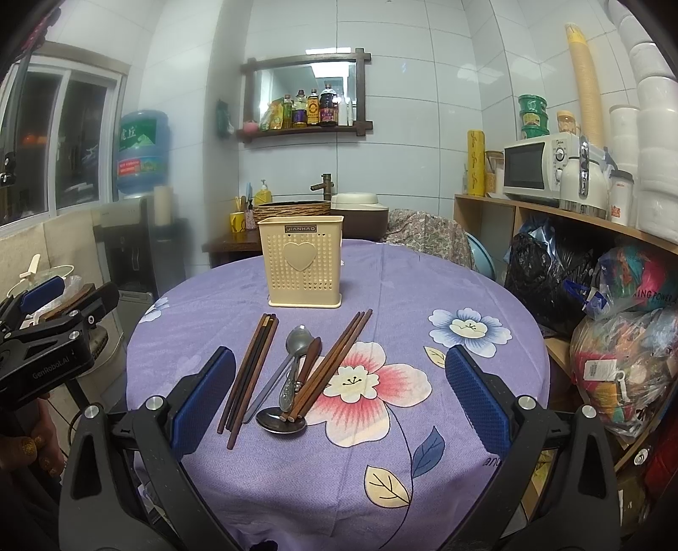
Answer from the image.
camera to the spot at (461, 71) longer than camera to the spot at (328, 332)?
[A] No
[B] Yes
Answer: B
Check which of the spot at (487, 332) and the spot at (399, 440) is farther from the camera.
[A] the spot at (399, 440)
[B] the spot at (487, 332)
Answer: B
distance the spot at (487, 332) and the spot at (461, 71)
[A] 163 cm
[B] 41 cm
[C] 81 cm
Answer: A
From the spot at (516, 347), how far is the spot at (328, 332)?
[A] 29 cm
[B] 58 cm
[C] 7 cm
[D] 14 cm
Answer: A
Say the depth of the spot at (516, 347).
[A] 31 cm
[B] 64 cm
Answer: A
Is the spot at (416, 260) nearer than 30 cm to the camera or not?
[A] Yes
[B] No
Answer: B
Does the spot at (354, 75) sit beyond the 50 cm mark from the camera?
[A] Yes
[B] No
Answer: A
